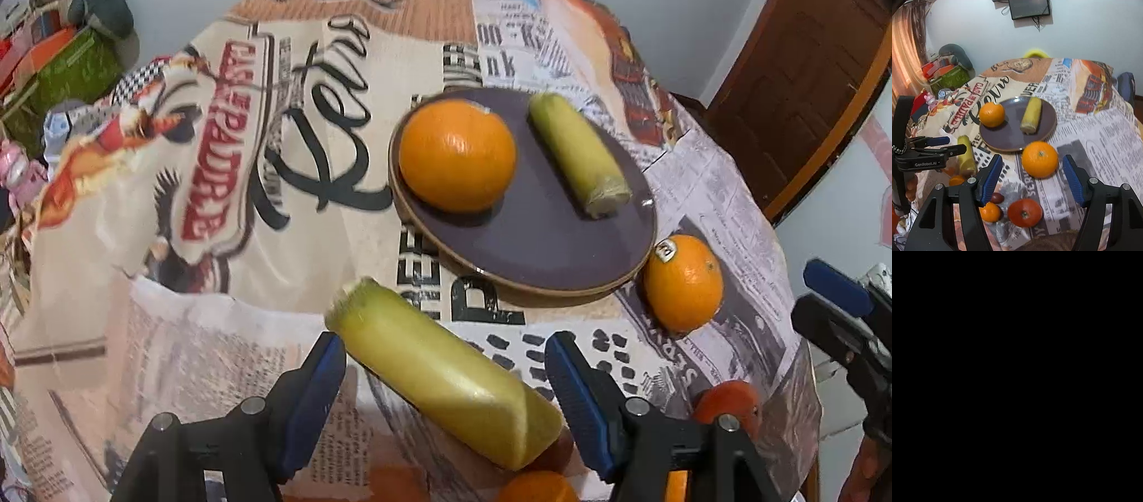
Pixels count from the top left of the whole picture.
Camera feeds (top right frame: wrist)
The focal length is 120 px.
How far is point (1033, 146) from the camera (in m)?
0.20
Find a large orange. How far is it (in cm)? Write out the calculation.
Pixel: (1040, 159)
Edges: (1027, 173), (1053, 147)
Size in the image = √((1053 − 1027)² + (173 − 147)²) = 37 px
Physical size ≈ 6.1 cm
Distance from the camera = focal length × physical size ÷ size in the image = 120 × 6.1 ÷ 37 = 19.8 cm
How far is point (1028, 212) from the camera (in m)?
0.13
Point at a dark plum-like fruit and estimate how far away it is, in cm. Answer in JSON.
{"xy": [997, 198], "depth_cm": 16.5}
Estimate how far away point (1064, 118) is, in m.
0.29
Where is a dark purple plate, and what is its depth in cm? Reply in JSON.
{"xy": [1012, 135], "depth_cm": 27.5}
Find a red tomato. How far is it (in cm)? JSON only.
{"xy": [1024, 212], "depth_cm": 12.8}
